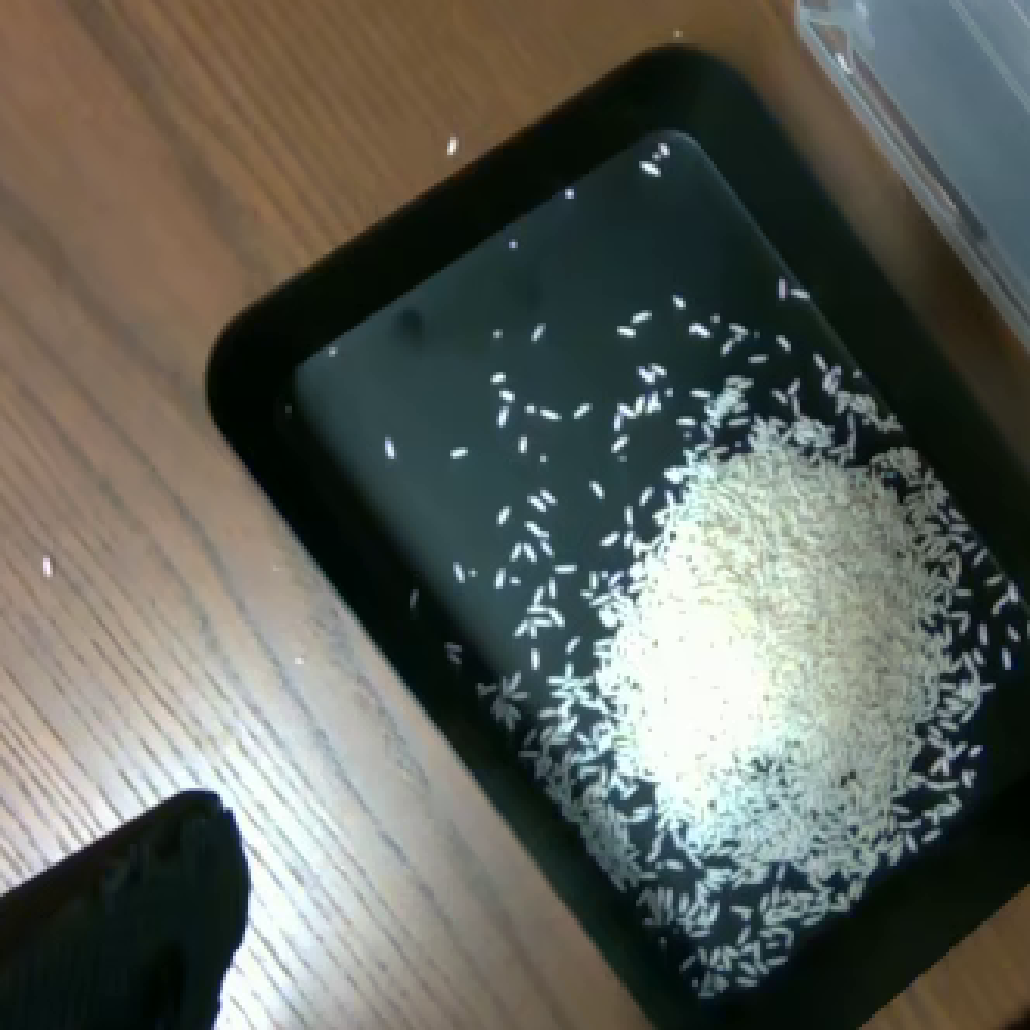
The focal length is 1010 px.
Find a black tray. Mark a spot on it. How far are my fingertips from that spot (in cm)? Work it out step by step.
Where the fingertips would meet: at (650, 842), depth ~ 9.5 cm
Black tray: at (724, 231), depth ~ 33.9 cm
Ahead = object depth - fingertip depth = 33.9 - 9.5 = 24.4 cm
Right of the fingertips ~ 2.2 cm
Down from the fingertips ~ -11.9 cm
Straight-line distance = sqrt(ahead**2 + right**2 + down**2) = sqrt(24.4**2 + 2.2**2 + (-11.9)**2) = 27.2 cm
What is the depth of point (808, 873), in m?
0.329
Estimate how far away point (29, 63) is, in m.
0.314
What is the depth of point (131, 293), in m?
0.314
